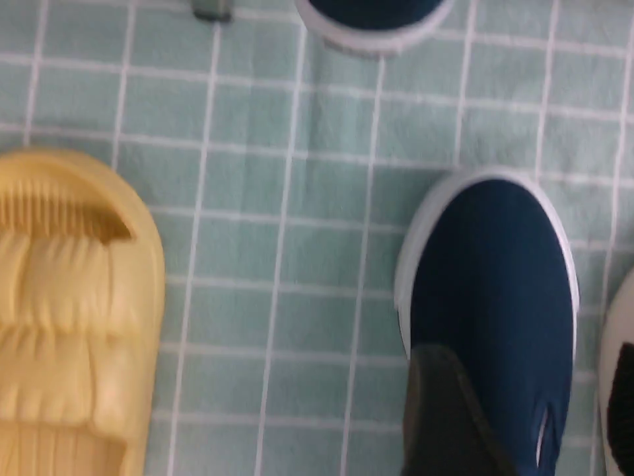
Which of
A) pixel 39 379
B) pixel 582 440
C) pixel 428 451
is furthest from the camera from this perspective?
pixel 582 440

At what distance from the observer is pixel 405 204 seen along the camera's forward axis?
34.0 centimetres

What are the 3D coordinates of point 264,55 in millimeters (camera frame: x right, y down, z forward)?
(-30, -102, 336)

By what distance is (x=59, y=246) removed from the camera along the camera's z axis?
28.0 cm

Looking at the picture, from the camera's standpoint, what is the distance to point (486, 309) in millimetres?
281

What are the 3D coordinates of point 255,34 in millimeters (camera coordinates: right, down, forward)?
(-34, -114, 336)

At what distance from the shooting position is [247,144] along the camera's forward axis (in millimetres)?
334

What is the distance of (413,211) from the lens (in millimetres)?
340

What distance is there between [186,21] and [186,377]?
198 mm

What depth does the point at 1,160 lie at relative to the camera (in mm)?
296

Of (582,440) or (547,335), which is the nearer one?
(547,335)

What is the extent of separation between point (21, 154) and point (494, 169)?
252 mm

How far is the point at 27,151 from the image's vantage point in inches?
11.73

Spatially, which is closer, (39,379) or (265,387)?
(39,379)

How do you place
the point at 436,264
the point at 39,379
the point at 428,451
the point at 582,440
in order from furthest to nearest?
the point at 582,440 → the point at 436,264 → the point at 39,379 → the point at 428,451

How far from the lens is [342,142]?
0.338m

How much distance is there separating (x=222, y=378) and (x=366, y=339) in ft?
0.273

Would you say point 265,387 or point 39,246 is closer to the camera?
point 39,246

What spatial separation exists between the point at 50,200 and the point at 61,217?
0.035ft

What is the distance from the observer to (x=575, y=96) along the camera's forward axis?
349 millimetres

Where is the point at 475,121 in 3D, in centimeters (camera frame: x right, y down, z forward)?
(9.0, -6.7, 34.4)

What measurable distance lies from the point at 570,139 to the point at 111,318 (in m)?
0.269

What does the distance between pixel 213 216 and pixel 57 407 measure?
0.125 metres
